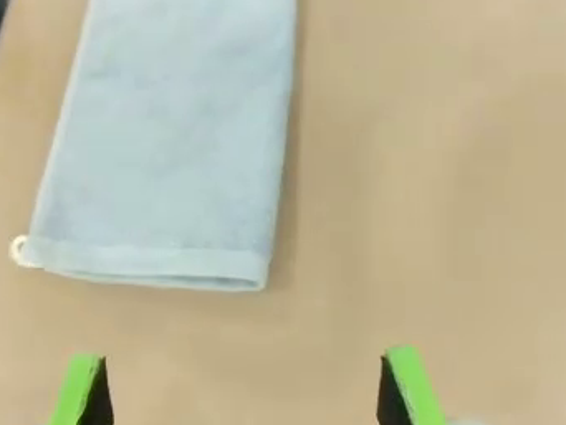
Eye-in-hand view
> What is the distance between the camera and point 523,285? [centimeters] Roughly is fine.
about 38 cm
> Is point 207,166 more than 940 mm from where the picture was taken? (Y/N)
N
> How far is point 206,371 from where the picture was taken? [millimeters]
about 370 mm
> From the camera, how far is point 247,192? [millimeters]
about 410 mm
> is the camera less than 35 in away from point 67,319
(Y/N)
Y
